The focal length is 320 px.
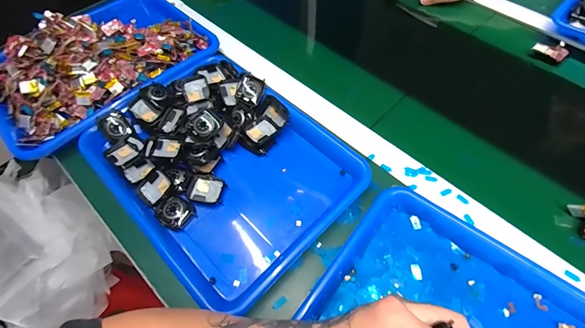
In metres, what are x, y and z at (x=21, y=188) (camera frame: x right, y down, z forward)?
(-0.478, 0.043, 0.586)

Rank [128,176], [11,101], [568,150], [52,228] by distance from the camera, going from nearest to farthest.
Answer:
[128,176] → [11,101] → [52,228] → [568,150]

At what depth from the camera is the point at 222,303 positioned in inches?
13.79

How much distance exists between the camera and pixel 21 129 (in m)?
0.47

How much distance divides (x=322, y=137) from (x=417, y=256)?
19.0cm

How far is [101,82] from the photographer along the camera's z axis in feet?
1.58

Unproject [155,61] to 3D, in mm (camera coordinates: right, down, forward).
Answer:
(-214, -160, 508)

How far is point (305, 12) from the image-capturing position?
3.153 feet

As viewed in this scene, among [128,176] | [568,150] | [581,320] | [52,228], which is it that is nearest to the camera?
[581,320]

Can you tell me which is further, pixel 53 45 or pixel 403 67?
pixel 403 67

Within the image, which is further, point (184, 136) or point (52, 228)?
point (52, 228)

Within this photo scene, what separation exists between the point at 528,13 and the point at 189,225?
676mm

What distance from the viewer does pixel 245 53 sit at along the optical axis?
0.62 m

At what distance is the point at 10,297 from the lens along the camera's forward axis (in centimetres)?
50.6

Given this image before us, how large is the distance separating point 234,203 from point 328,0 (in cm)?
78.8

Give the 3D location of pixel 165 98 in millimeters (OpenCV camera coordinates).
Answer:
(-178, -93, 458)

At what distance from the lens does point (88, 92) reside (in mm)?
480

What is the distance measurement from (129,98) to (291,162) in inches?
10.03

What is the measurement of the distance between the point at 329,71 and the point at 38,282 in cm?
92.1

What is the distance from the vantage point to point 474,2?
2.011ft

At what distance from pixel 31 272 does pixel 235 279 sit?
1.238ft

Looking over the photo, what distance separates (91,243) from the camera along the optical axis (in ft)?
1.86
